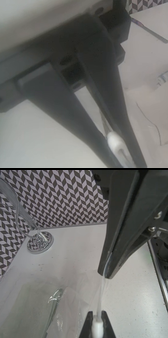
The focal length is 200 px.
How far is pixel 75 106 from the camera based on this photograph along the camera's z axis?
0.11 metres

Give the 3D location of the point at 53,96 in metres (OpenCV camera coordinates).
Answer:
(-0.014, 0.006, 0.110)

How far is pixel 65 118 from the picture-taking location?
114 millimetres

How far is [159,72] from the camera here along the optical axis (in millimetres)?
534

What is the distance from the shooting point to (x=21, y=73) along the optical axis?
105mm

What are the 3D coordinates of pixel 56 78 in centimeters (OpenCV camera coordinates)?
(-1.2, -0.2, 10.9)

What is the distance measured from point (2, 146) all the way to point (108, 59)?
0.40 metres

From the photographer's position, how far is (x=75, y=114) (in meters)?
0.11

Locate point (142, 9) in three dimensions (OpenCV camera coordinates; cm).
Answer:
(23.7, -27.3, 79.7)

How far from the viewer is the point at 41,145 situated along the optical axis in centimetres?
43.4

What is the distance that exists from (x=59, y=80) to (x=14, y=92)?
0.078 ft

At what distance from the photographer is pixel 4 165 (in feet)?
1.38

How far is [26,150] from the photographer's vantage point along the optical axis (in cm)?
43.4

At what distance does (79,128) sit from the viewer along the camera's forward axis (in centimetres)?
11.6
